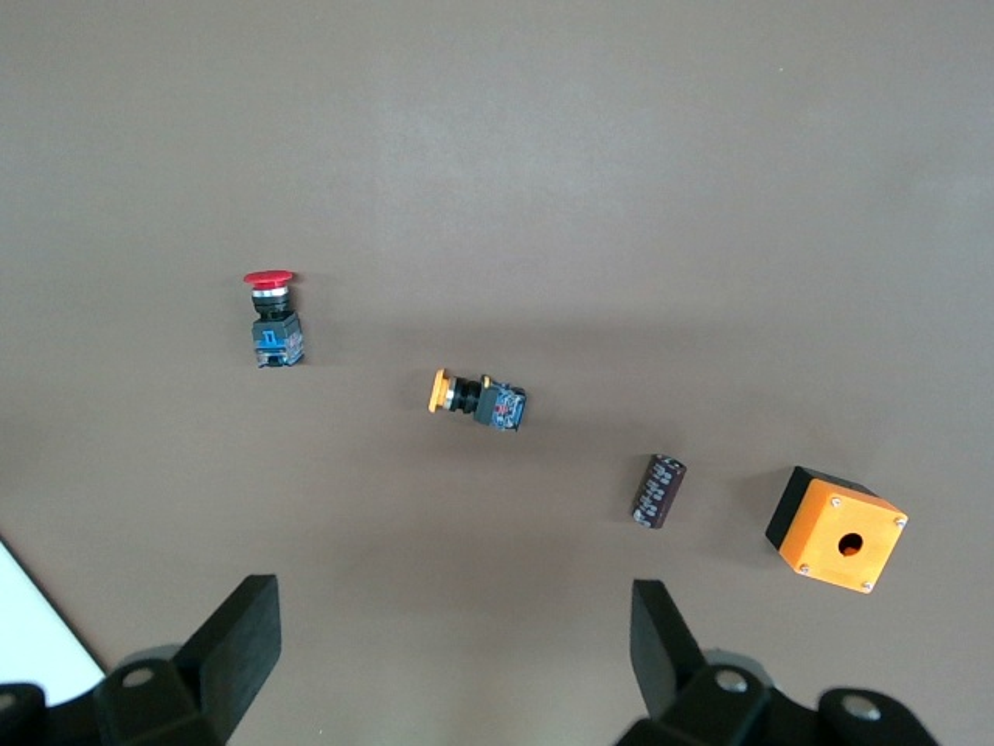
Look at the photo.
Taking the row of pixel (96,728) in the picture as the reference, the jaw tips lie above it.
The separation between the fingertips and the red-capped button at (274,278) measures 394 mm.
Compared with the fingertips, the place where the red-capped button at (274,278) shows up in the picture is higher.
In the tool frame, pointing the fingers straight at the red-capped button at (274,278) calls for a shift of 171 mm to the left and 100 mm up.
